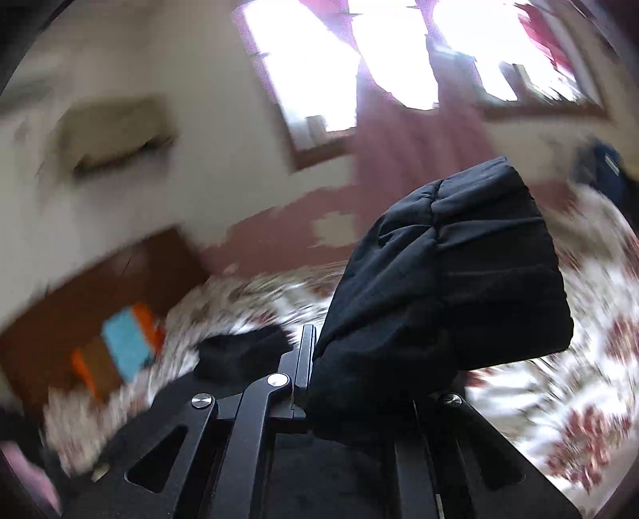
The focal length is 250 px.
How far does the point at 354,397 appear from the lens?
6.6 cm

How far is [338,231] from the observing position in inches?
44.46

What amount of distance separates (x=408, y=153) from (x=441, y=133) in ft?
0.55

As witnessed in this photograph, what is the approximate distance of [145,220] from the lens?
116.7 cm

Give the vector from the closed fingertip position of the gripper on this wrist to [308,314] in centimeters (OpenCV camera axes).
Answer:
(-4.6, 12.0, 71.9)

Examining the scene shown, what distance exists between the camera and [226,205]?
4.302 ft

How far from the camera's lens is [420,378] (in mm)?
62

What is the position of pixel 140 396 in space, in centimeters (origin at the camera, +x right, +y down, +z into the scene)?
(-62.6, 44.0, 59.6)

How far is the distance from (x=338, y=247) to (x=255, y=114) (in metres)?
0.81

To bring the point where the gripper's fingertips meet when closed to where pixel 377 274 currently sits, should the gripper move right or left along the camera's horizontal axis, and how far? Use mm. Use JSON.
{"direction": "right", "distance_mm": 18}

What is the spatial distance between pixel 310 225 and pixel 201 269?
78.2 centimetres

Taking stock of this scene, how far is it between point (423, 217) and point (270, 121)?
3.998ft

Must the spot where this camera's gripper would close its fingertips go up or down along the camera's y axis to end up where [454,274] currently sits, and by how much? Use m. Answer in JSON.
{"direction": "up", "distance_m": 0.035}

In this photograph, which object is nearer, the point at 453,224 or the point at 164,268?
the point at 453,224

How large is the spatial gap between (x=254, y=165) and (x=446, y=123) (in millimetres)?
925

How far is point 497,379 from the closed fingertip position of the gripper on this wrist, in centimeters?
32.4

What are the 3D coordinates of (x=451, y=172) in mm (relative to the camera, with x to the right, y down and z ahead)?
(495, -369, 787)

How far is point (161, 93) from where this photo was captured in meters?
1.08

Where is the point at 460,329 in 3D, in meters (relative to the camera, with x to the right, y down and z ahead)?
(0.040, 0.017, 0.061)

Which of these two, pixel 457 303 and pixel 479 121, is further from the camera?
pixel 479 121

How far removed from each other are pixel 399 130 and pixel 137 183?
4.739 feet

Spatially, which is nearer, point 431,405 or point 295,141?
point 431,405

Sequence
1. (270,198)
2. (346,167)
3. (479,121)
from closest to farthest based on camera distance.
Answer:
(479,121)
(346,167)
(270,198)

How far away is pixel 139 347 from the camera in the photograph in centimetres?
80.5

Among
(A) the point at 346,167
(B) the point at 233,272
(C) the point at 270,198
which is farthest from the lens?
(B) the point at 233,272

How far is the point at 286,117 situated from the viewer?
39.56 inches

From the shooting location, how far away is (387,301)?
72mm
